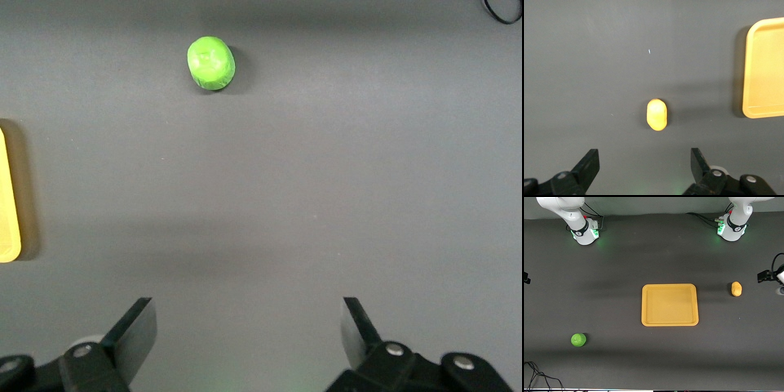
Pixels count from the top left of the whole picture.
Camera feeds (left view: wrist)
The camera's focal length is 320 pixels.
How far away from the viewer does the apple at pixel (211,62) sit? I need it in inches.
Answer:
18.0 in
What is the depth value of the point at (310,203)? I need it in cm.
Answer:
56.7 cm
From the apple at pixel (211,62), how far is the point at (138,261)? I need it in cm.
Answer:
38.1 cm
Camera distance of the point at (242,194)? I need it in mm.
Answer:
567 mm
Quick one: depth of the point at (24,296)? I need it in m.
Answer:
0.614 m
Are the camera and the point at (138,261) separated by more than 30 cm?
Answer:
yes
